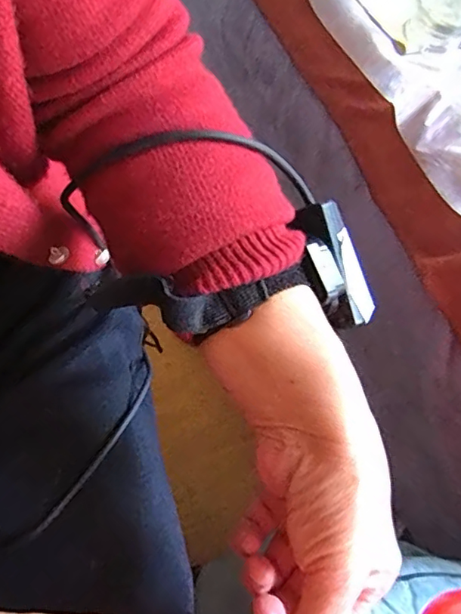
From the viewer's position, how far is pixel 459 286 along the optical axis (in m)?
0.449

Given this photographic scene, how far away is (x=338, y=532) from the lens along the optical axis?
0.239 m

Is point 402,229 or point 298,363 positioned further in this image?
point 402,229

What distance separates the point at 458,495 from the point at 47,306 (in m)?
0.389

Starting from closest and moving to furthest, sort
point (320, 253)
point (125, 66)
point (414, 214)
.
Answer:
point (125, 66) < point (320, 253) < point (414, 214)

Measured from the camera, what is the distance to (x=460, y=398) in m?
0.487

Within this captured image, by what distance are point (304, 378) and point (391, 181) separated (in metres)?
0.280

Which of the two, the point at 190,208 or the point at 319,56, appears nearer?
the point at 190,208

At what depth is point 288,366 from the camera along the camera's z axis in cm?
25.6

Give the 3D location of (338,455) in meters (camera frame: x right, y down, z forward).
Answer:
(0.046, 0.064, 0.245)

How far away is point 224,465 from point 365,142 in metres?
0.619

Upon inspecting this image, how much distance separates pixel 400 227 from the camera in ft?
1.558

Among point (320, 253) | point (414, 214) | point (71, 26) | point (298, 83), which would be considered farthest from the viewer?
point (298, 83)

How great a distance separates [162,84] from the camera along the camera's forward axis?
0.820 ft

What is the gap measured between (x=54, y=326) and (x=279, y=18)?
0.389 metres

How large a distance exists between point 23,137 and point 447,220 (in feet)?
1.094

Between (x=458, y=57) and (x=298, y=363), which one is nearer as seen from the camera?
(x=298, y=363)

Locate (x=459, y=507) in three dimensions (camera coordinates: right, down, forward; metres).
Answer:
(0.195, 0.171, 0.496)

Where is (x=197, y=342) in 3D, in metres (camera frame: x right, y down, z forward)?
(-0.018, 0.018, 0.276)

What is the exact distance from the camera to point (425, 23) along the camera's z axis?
458mm

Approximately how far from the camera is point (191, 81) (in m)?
0.258

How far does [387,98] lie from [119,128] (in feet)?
0.936

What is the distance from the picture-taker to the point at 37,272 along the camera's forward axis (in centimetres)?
34.5
